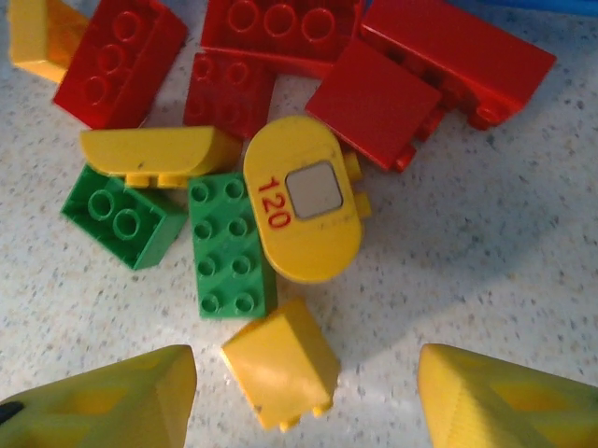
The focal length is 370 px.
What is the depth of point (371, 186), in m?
0.163
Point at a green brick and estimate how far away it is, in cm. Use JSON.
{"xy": [228, 245], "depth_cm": 15.8}
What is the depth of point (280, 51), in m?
0.147
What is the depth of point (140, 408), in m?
0.064
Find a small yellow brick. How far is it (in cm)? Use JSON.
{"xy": [281, 359], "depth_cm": 14.2}
